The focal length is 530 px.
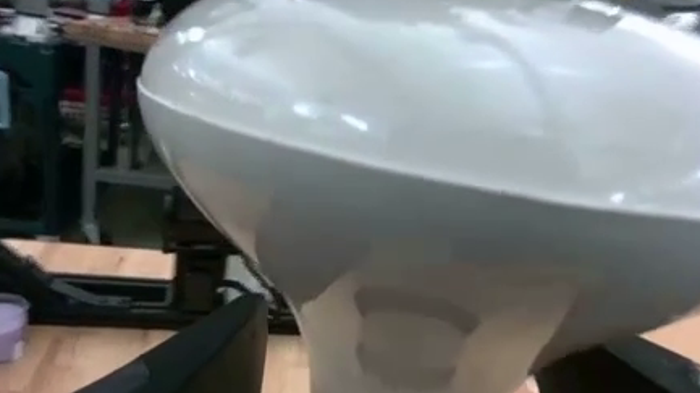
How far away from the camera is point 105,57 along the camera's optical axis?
7.387 feet

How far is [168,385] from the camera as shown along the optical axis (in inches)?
2.47

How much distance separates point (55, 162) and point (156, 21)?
0.802m

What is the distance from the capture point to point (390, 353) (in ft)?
0.246

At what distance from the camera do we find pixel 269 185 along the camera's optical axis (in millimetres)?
62

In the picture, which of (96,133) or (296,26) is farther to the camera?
(96,133)

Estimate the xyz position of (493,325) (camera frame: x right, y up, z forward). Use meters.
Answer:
(0.019, -0.017, 0.067)

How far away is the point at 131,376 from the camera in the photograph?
6.5 cm

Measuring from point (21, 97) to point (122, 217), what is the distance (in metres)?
0.631

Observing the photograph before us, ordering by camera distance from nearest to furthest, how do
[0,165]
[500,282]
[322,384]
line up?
[500,282] < [322,384] < [0,165]

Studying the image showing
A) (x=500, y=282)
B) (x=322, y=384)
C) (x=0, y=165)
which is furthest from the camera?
(x=0, y=165)

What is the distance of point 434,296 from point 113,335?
52.1 centimetres

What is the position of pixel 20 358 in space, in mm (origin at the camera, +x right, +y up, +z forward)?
(-295, -145, 455)

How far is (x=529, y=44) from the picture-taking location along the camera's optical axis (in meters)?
0.064

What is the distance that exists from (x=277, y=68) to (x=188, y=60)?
14 mm

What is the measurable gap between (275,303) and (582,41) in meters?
0.542

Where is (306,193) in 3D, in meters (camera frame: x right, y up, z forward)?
(-0.005, 0.000, 0.060)

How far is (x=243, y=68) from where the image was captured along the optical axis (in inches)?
2.58

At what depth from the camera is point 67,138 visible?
2.292 meters

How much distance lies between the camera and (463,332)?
0.228 feet

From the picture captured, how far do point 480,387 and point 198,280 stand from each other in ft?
1.614

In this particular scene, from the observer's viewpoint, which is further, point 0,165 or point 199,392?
point 0,165

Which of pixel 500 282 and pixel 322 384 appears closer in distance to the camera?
pixel 500 282
